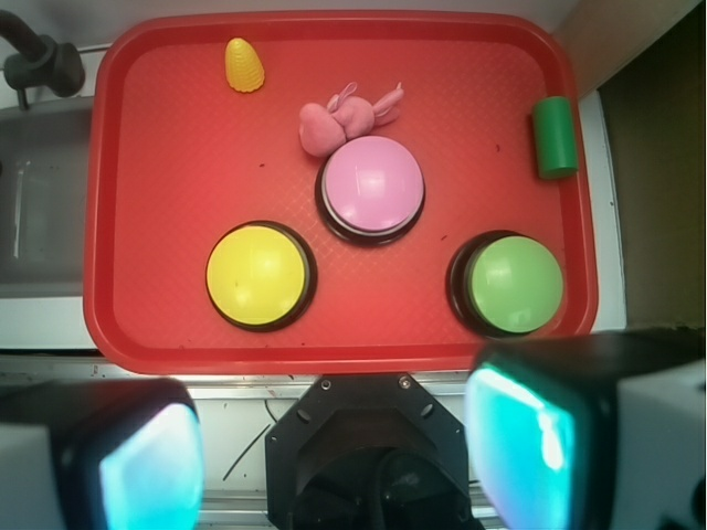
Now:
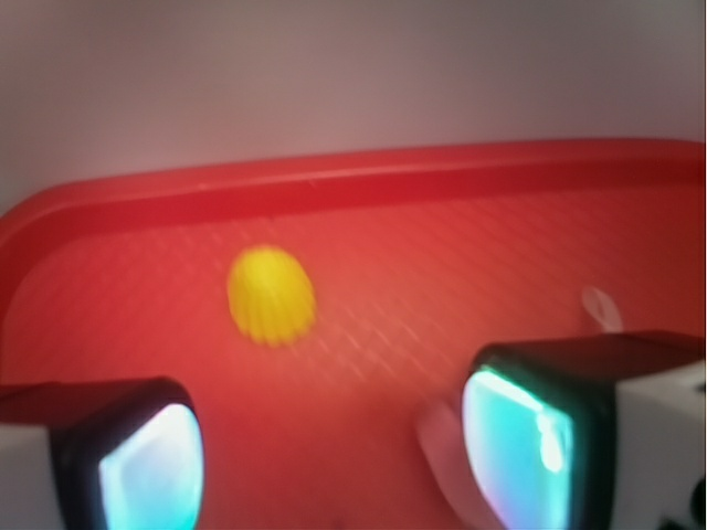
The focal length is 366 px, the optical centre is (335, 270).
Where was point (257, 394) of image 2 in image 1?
[234, 117]
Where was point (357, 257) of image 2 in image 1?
[288, 62]
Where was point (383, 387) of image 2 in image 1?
[291, 119]
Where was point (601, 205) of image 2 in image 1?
[427, 50]
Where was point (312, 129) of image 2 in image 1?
out of view
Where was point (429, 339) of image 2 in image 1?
[316, 101]
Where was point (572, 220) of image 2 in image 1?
[407, 55]
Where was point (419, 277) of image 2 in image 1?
[317, 74]
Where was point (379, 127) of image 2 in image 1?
out of view
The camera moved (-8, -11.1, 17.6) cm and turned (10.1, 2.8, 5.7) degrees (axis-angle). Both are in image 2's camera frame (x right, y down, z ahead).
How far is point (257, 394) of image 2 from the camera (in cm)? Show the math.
Same point in image 1: (234, 117)
Lens distortion: small
Corrected for the turn = (234, 117) rotated by (-10.1, -2.8, -5.7) degrees = (209, 197)
Parallax in y = 197 - 394 = -197 px
Pixels from centre = 197 - 270 = -73 px
Depth = (focal length * move down - pixels from centre * move ahead) / parallax = (366 * (-11.1) - (-73) * 17.6) / (-197) = (-4062.6 - (-1284.8)) / (-197) = -2777.8 / (-197) = 14.1 cm
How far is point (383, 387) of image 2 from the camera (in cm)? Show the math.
Same point in image 1: (291, 119)
Lens distortion: small
Corrected for the turn = (291, 119) rotated by (-10.1, -2.8, -5.7) degrees = (265, 195)
Parallax in y = 195 - 387 = -192 px
Pixels from centre = 195 - 270 = -75 px
Depth = (focal length * move down - pixels from centre * move ahead) / parallax = (366 * (-11.1) - (-75) * 17.6) / (-192) = (-4062.6 - (-1320)) / (-192) = -2742.6 / (-192) = 14.3 cm
